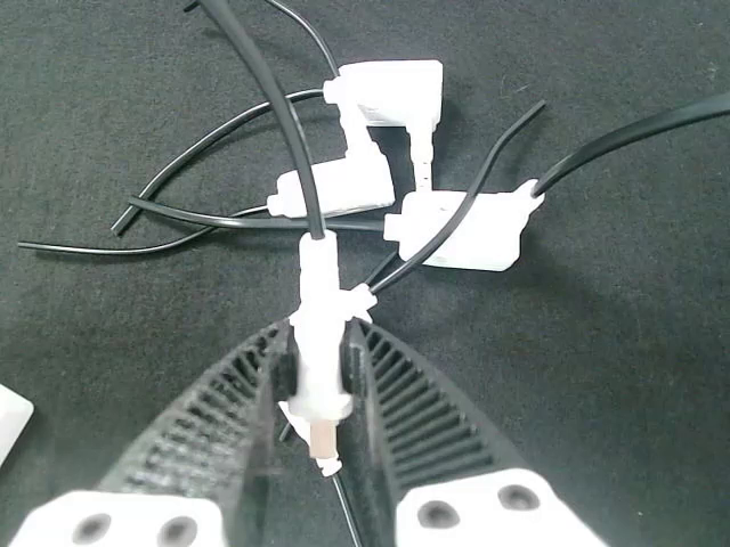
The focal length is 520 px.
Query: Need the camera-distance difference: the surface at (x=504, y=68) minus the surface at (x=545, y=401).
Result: approx. 2.0 inches
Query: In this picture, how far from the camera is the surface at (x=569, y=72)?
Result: approx. 9.8 inches
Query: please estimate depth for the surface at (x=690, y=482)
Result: approx. 7.4 inches
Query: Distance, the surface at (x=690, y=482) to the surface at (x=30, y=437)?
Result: approx. 10.5 inches
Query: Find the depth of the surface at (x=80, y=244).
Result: approx. 10.1 inches
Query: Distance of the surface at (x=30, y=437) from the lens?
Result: approx. 8.9 inches
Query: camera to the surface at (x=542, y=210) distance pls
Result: approx. 9.0 inches
